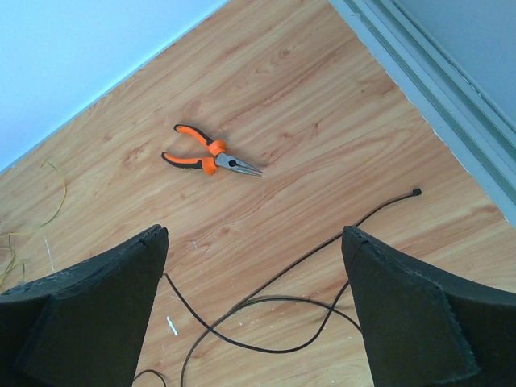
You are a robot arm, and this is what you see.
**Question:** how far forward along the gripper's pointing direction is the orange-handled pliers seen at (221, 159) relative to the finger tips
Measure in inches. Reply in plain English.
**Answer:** In the gripper's forward direction, the gap from the tips to the orange-handled pliers seen at (221, 159) measures 8.3 in.

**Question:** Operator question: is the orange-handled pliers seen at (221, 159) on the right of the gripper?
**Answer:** No.

